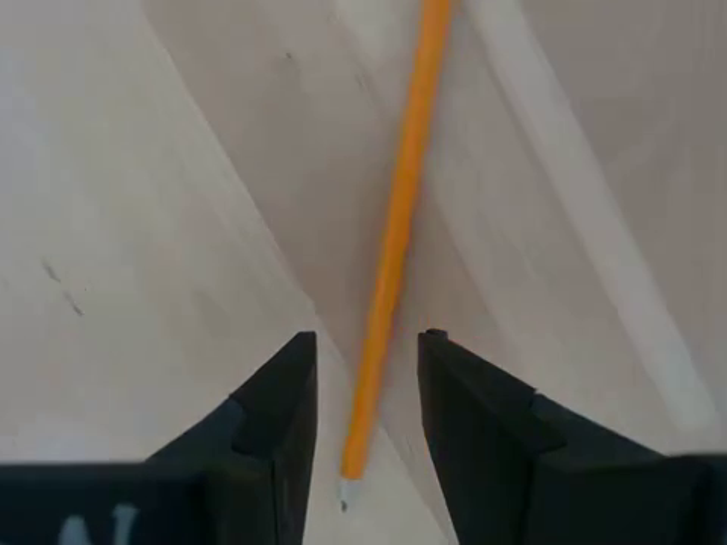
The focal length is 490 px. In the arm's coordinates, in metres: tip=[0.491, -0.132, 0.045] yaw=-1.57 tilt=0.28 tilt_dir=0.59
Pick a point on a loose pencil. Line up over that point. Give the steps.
Loose pencil: pixel (396, 244)
Going straight down, the gripper lands at: (387, 311)
Gap right in the picture ≈ 0.002 m
Gap up in the picture ≈ 0.021 m
Picture right, in the arm's axes = (cos(yaw), sin(yaw)) = (cos(-1.57), sin(-1.57)) = (0.001, -1.000)
Picture up, in the arm's axes = (-sin(yaw), cos(yaw)) = (1.000, 0.001)
Move = gap right × picture right + gap up × picture up = 0.002 × (0.001, -1.000) + 0.021 × (1.000, 0.001) = (0.021, -0.002) m
Target = tip + move = (0.491, -0.132) + (0.021, -0.002) = (0.512, -0.134) m
Distance to move = √(0.021² + (-0.002)²) = 0.021 m
Already lined up (within 0.02 m)? 0.021 ≥ 0.02, so no
